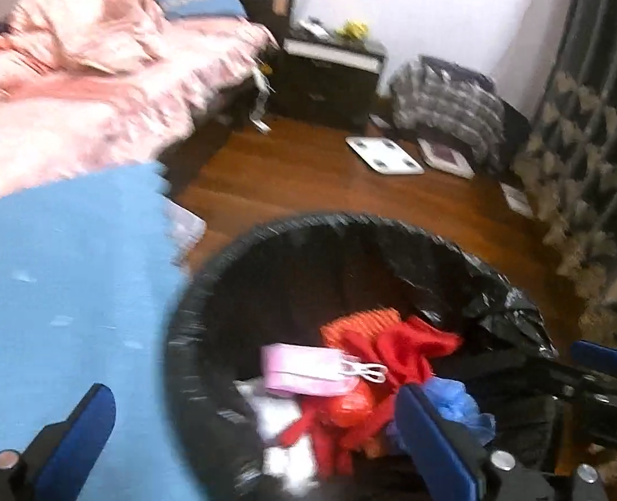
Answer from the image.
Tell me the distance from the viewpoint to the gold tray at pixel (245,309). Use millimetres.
gold tray not found
